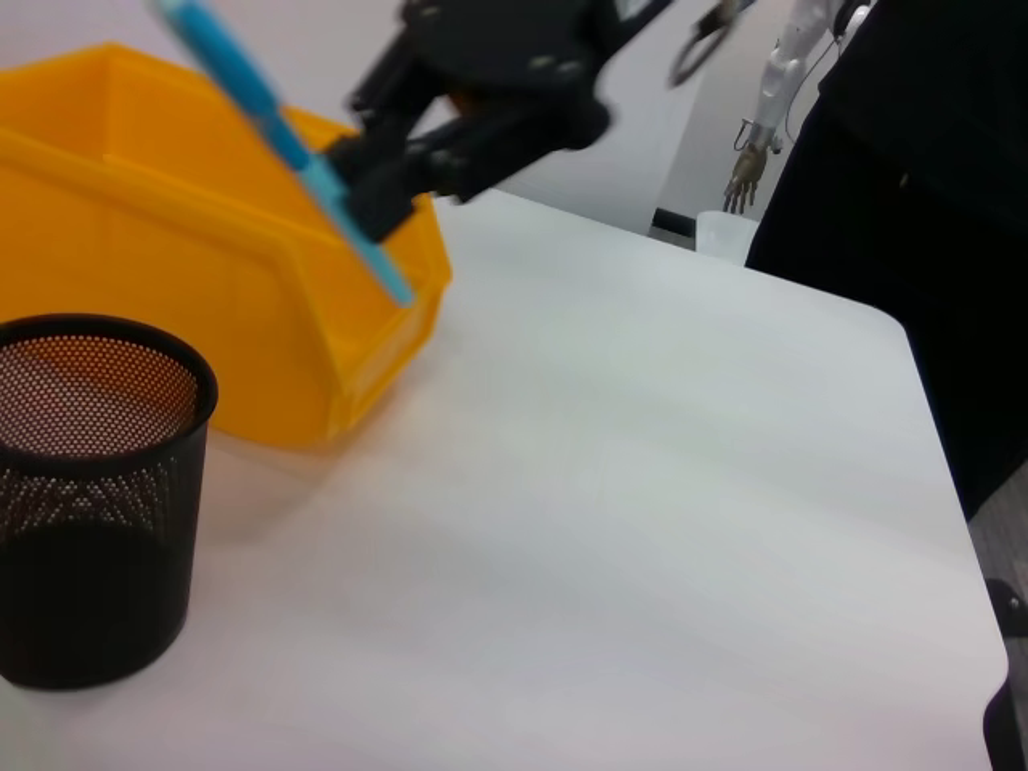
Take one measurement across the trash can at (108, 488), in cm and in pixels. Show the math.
Physical span ≈ 12.7 cm
Edge pixels: (108, 318), (108, 681)
Span in the image = 681 - 318 = 363 px
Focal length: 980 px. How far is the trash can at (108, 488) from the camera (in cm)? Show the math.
Depth = focal length · physical span / span in the image = 980 · 12.7 / 363 = 34.3 cm
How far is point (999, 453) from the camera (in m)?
1.240
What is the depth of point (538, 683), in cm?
39.5
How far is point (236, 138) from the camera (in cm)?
52.7
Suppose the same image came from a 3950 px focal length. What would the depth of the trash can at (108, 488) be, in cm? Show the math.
Depth = focal length · physical span / span in the image = 3950 · 12.7 / 363 = 138.2 cm
